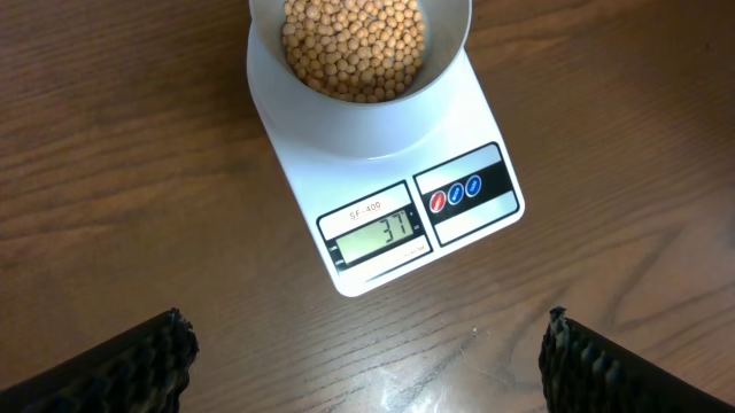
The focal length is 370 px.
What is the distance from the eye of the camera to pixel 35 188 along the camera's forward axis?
250 millimetres

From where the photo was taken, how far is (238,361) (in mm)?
261

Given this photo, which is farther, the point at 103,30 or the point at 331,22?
the point at 103,30

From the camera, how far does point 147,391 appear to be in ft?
0.268

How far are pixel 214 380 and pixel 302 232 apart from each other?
0.392 ft

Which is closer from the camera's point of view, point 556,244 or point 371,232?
point 371,232

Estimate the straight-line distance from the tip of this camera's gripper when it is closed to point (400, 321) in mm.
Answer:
189

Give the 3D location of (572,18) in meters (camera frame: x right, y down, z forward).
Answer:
(0.166, -0.155, 0.304)

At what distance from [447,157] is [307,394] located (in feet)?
0.642

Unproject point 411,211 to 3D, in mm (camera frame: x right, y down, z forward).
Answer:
(29, 4, 261)

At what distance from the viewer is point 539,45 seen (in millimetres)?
300

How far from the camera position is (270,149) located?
0.885ft

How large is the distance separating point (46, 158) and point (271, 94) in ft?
0.539

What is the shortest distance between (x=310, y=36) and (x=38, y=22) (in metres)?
0.195

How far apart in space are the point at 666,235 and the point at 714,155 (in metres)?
0.084

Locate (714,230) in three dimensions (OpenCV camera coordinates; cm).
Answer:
(29.0, 2.0, 31.1)

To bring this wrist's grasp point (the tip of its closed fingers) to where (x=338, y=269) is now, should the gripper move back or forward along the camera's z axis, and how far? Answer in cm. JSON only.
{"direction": "forward", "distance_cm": 16.0}

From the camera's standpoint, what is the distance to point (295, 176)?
24.8 centimetres

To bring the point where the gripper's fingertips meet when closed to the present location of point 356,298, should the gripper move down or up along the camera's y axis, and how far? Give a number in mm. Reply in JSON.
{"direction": "down", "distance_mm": 34}

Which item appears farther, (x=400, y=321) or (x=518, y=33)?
(x=518, y=33)

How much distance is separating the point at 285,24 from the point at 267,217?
12.8cm

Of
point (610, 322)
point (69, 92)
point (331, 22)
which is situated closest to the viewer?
point (331, 22)

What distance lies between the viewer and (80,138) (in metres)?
0.254

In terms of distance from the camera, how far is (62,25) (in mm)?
256

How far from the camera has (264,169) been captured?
0.881ft

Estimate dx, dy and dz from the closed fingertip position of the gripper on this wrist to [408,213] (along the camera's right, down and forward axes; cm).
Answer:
(2.7, -2.8, 16.6)

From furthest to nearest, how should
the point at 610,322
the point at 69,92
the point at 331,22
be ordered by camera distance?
the point at 610,322
the point at 69,92
the point at 331,22
